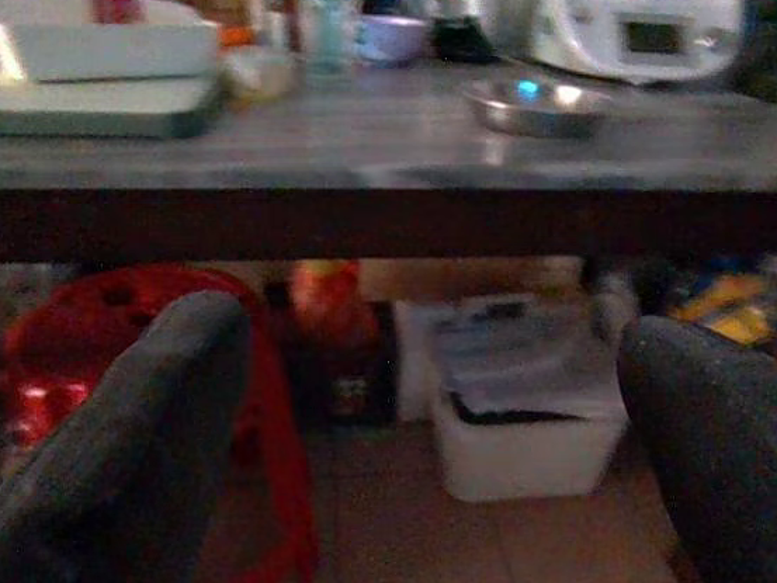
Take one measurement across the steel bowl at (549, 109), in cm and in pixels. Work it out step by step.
Physical size: about 12.9 cm
Opposite edges: (470, 102), (604, 114)
Size in the image = sqrt((604 - 470)^2 + (114 - 102)^2) = 135 px
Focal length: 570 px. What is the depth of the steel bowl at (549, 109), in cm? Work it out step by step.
Distance from the camera = focal length * physical size / size in the image = 570 * 12.9 / 135 = 54.5 cm
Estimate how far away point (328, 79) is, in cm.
73.0
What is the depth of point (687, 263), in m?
1.029
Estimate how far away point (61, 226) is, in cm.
43.5
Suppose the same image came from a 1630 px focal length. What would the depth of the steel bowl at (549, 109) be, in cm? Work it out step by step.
Distance from the camera = focal length * physical size / size in the image = 1630 * 12.9 / 135 = 155.8 cm
